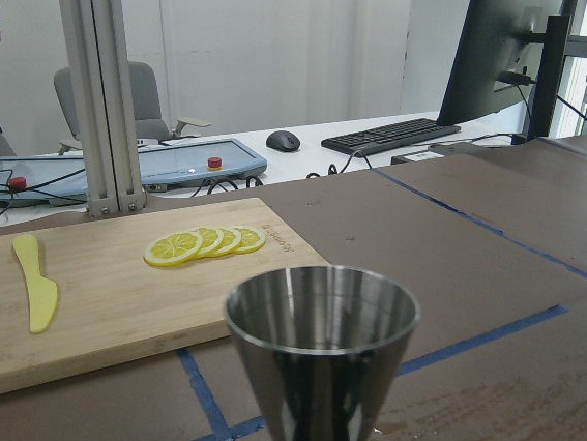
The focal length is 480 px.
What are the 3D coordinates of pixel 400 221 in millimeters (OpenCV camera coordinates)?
(133, 1, 604)

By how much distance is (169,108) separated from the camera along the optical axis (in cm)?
250.1

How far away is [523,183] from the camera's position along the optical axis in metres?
0.741

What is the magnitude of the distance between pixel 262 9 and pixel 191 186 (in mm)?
1890

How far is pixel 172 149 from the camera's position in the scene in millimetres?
1125

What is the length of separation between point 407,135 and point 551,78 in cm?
38.5

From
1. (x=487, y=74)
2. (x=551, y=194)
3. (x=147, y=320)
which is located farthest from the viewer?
(x=487, y=74)

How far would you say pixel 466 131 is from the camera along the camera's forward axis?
4.637ft

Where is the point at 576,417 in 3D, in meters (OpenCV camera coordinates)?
(0.186, 0.130, 0.321)

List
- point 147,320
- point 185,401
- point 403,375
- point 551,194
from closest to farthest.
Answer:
point 185,401, point 403,375, point 147,320, point 551,194

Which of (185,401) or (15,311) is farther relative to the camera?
(15,311)

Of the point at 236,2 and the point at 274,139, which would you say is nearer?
the point at 274,139

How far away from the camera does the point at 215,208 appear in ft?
1.923

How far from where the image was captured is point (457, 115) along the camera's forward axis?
3.086 ft

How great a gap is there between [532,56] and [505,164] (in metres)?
0.454

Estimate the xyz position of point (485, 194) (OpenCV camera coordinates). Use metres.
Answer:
(0.274, -0.038, 0.697)

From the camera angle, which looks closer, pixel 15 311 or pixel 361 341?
pixel 361 341

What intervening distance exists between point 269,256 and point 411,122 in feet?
3.655

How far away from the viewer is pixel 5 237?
1.633 ft

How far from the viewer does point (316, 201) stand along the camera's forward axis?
0.660 m

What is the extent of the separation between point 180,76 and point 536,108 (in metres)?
1.862

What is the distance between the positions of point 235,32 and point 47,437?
8.198 feet

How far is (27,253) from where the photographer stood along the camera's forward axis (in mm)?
460
